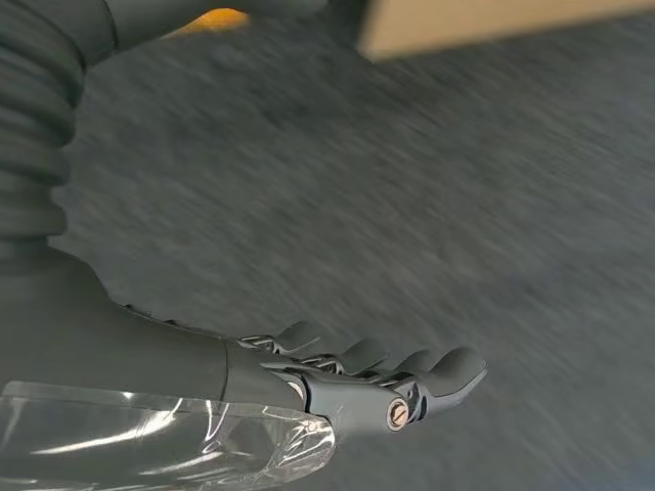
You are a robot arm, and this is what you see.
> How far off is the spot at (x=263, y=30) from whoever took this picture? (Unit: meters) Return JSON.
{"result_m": 0.821}
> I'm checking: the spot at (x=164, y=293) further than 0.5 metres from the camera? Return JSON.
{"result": true}
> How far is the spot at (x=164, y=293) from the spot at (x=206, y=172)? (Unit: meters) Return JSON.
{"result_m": 0.242}
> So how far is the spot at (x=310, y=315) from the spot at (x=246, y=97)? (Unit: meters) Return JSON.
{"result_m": 0.426}
